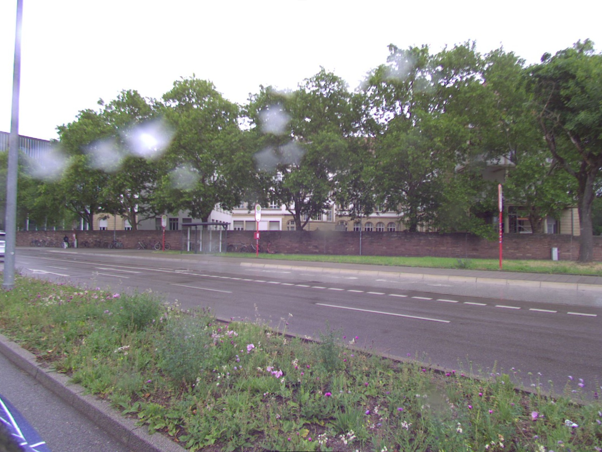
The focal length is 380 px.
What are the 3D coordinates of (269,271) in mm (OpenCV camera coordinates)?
(-1632, 2342, 19970)

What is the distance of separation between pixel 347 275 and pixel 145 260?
60.6ft

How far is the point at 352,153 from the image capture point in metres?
33.2

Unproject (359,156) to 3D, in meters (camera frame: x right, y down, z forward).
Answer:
(5.29, -6.10, 33.70)

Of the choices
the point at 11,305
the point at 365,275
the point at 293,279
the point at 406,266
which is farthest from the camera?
the point at 406,266

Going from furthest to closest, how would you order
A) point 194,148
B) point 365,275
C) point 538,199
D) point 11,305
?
point 194,148, point 538,199, point 365,275, point 11,305

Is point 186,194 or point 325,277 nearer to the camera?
point 325,277

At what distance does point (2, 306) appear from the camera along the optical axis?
6923 millimetres

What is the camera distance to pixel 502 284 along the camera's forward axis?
13.0m

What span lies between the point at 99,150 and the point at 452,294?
43.2m

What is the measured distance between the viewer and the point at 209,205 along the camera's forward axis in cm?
3580

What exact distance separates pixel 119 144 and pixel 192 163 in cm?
985

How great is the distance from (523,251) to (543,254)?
171 cm

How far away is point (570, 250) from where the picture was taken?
3345 cm

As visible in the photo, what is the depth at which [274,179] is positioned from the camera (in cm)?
3374

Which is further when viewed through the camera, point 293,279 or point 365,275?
point 365,275

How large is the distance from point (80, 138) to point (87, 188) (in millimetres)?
5034

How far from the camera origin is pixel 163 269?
2049 centimetres

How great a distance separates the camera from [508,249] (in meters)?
33.9

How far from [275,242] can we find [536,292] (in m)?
27.7

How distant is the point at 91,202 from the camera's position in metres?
45.1

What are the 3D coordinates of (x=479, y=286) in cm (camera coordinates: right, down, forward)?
(637, 208, 1334)

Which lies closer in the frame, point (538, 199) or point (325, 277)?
point (325, 277)
